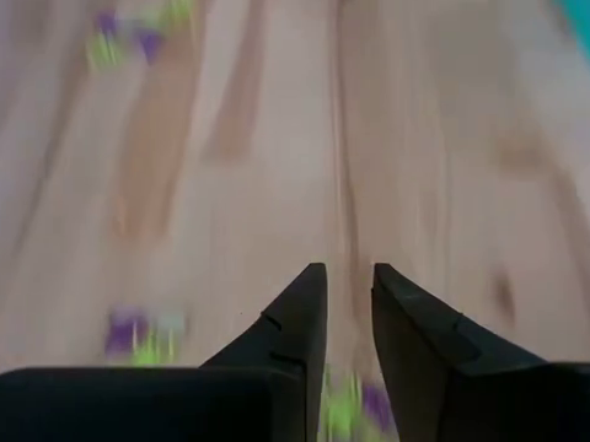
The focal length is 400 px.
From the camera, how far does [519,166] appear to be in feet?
0.68

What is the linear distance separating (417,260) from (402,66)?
0.14 meters

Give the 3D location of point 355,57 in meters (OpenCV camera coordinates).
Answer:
(0.041, -0.110, 0.265)

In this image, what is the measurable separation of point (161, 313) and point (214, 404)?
0.18 m

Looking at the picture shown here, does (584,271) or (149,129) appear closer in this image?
(584,271)

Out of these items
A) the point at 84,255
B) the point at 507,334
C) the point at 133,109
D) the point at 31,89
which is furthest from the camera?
the point at 31,89

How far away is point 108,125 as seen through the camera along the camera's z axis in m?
0.27

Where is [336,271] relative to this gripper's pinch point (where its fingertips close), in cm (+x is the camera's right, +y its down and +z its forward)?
(0.3, 0.7, 8.9)

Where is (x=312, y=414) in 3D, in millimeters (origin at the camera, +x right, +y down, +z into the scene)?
(3, 35, 73)

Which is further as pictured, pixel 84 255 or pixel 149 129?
pixel 149 129

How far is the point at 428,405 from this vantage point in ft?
0.22

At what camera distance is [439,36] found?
262 mm

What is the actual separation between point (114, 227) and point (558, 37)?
299 millimetres

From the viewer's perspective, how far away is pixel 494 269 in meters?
0.18

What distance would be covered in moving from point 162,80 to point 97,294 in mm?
153

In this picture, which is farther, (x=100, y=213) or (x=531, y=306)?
(x=100, y=213)

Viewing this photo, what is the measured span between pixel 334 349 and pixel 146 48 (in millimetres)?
257

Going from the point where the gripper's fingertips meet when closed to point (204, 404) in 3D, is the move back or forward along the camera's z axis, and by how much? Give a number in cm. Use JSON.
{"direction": "back", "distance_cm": 7.4}

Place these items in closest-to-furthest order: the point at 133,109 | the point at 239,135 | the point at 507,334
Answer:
1. the point at 507,334
2. the point at 239,135
3. the point at 133,109

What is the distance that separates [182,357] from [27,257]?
114 millimetres

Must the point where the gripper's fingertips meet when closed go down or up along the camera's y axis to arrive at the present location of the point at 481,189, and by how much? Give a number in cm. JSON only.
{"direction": "up", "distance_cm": 3.4}

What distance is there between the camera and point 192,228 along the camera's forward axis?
22.3 cm

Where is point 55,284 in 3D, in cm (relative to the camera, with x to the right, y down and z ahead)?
(-12.8, 3.4, 22.0)

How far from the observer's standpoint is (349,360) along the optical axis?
6.99 inches

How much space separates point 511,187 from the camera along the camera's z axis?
7.99 inches

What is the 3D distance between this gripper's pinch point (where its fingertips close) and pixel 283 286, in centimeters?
9.5

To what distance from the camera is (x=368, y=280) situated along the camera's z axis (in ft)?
0.63
